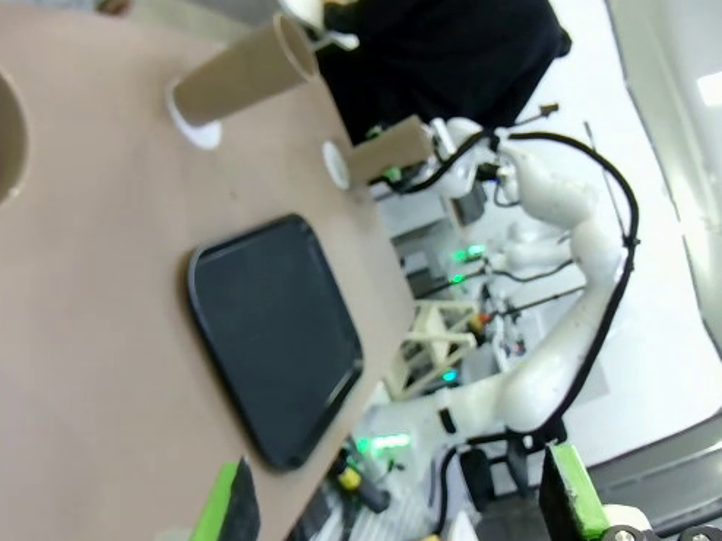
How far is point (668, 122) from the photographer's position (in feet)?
10.02

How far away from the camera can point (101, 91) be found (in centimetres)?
47.5

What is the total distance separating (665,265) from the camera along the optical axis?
9.799 ft

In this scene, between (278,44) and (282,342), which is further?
(282,342)

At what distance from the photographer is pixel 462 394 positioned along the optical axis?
1066mm

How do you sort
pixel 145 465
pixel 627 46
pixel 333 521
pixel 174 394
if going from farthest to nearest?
pixel 627 46, pixel 333 521, pixel 174 394, pixel 145 465

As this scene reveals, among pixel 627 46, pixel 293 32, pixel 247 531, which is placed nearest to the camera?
pixel 247 531

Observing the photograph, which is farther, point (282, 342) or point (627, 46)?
point (627, 46)

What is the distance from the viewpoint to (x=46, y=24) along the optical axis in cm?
41.8

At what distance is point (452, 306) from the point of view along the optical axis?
7.770 feet

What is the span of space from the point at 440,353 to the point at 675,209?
212.8 centimetres

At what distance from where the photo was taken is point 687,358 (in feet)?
9.85

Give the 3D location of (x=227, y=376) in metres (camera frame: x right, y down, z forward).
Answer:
(-0.131, 0.104, 0.509)

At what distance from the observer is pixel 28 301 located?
1.098 feet

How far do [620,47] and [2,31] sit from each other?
129.67 inches

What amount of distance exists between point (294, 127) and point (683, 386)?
3.23 m

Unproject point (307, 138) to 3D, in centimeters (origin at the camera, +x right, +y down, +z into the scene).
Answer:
(-9.6, -24.1, 95.0)

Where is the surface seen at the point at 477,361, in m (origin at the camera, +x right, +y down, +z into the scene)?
(0.612, 0.479, 2.747)

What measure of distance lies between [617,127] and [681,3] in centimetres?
88.6

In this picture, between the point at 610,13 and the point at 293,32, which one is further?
the point at 610,13

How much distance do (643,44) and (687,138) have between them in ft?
2.24

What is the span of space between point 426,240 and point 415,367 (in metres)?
0.69

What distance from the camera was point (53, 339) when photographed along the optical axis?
1.135 feet
